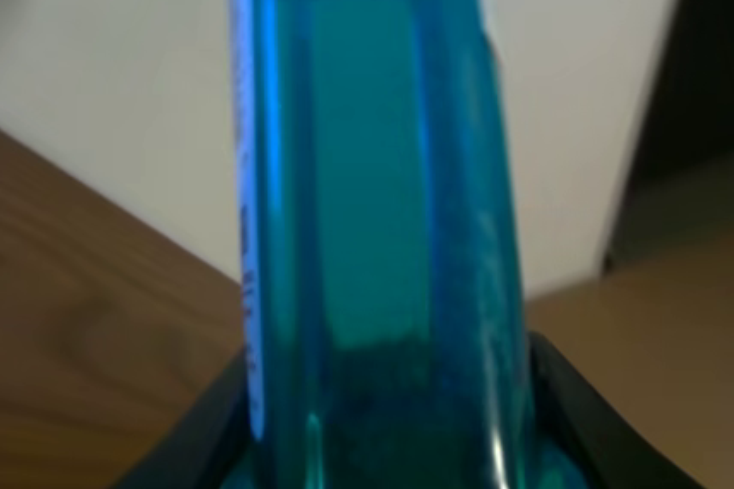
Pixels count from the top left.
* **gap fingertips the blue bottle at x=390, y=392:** 1.4 inches.
